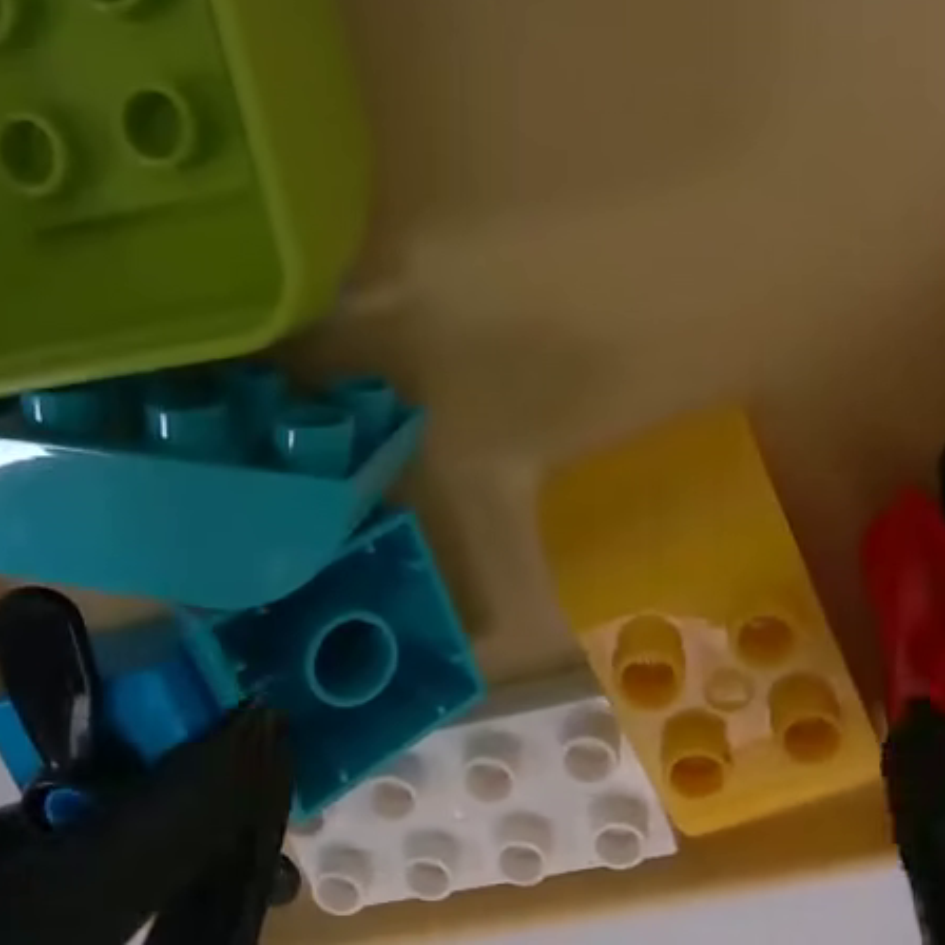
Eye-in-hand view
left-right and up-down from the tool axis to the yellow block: Right by 1.3 centimeters / up by 0.9 centimeters.
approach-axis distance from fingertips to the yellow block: 1.9 centimeters.
